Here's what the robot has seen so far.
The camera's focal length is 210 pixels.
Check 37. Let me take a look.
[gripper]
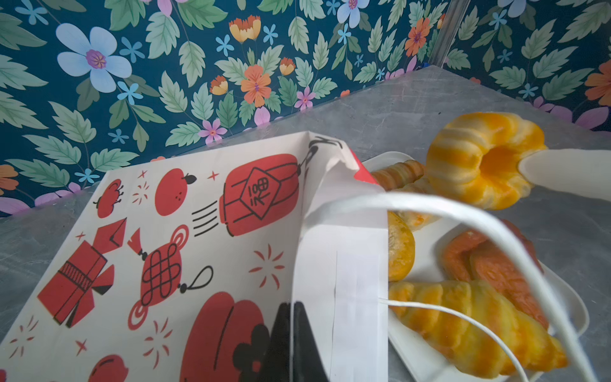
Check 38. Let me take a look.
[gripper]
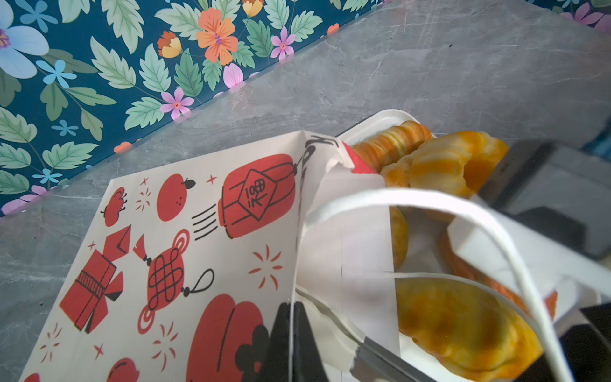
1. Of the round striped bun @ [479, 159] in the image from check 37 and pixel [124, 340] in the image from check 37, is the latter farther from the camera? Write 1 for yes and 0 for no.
0
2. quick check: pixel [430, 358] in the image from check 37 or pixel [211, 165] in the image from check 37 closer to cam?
pixel [211, 165] in the image from check 37
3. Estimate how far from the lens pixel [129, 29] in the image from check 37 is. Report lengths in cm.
33.2
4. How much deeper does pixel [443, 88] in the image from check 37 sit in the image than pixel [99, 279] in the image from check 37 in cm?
39.5
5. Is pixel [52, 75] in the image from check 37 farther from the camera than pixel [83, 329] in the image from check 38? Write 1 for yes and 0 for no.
1
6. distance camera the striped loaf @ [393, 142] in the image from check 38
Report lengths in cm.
28.8
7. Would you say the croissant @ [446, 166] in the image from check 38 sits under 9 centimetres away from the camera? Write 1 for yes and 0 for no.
0
